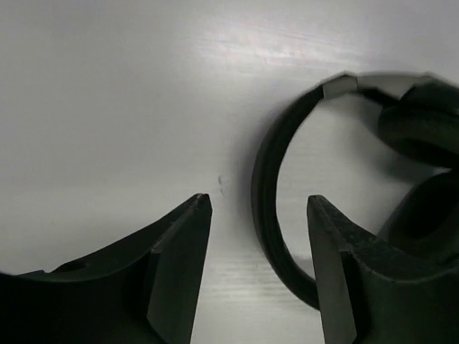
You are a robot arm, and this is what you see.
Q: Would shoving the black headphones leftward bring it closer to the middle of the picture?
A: yes
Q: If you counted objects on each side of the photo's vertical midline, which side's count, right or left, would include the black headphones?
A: right
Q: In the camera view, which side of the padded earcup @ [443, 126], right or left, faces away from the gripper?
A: right
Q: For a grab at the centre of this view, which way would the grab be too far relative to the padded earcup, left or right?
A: left
